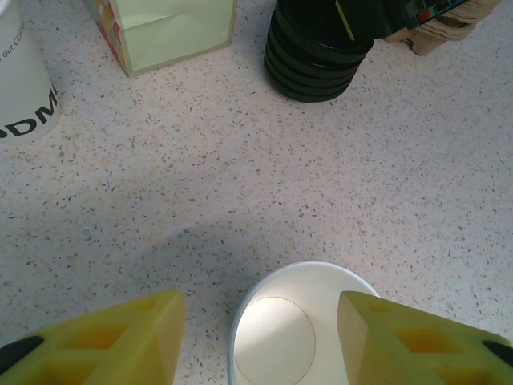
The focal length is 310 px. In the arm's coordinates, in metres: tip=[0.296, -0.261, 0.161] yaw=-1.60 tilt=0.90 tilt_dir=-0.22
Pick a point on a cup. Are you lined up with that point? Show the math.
Cup: at (29, 104)
Going straight down, the gripper lands at: (215, 317)
Error right in the image: about -0.141 m
Error up in the image: about 0.134 m
Image right, in the arm's axes = (cos(yaw), sin(yaw)) = (cos(-1.60), sin(-1.60)) = (-0.029, -1.000)
Image up, in the arm's axes = (-sin(yaw), cos(yaw)) = (1.000, -0.029)
Move = error right * image right + error up * image up = -0.141 * (-0.029, -1.000) + 0.134 * (1.000, -0.029) = (0.138, 0.137) m
Goal = tip + move = (0.296, -0.261) + (0.138, 0.137) = (0.434, -0.124) m
Distance to move = sqrt(0.138^2 + 0.137^2) = 0.194 m
Lined up (within 0.02 m)? 0.194 >= 0.02, so no
